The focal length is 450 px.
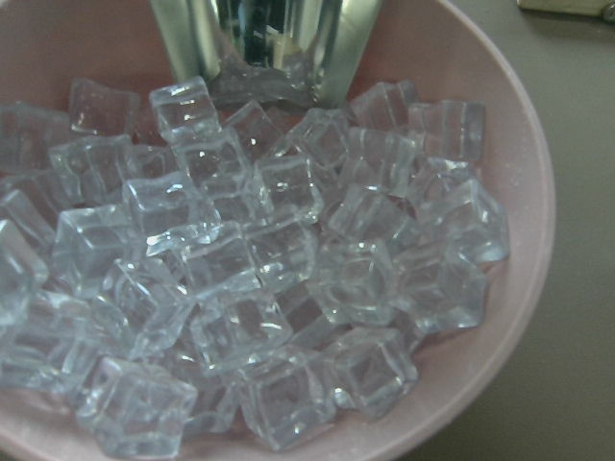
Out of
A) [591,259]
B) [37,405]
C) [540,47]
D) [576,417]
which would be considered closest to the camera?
[37,405]

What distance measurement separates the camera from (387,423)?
0.376ft

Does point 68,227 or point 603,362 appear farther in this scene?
point 603,362

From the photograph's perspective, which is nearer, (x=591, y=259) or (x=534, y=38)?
(x=591, y=259)

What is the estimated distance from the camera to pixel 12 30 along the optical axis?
17.2 cm

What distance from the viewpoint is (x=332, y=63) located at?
0.559 ft

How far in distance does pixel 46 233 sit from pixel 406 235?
0.123 m

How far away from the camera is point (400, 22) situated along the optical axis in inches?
7.28

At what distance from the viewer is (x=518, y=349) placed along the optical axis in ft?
0.724

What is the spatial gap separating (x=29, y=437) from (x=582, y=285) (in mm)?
251

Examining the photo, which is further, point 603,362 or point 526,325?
point 603,362

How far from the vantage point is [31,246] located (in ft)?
0.479

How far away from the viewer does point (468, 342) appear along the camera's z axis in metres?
0.127

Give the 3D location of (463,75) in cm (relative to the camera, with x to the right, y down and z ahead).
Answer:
(6.3, -6.4, 18.0)

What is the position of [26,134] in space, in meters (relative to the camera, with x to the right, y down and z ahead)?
(-0.106, -0.037, 0.167)

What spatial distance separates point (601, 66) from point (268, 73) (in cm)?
26.1

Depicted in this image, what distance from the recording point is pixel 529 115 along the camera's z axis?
15.6 cm

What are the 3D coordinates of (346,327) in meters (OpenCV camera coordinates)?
(0.012, 0.030, 0.143)

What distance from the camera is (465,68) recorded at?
0.179 metres

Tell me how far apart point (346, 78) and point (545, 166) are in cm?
8.0

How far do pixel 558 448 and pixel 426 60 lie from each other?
0.602 ft

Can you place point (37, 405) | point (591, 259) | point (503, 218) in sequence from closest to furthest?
point (37, 405)
point (503, 218)
point (591, 259)

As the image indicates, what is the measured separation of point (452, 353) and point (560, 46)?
0.280 metres
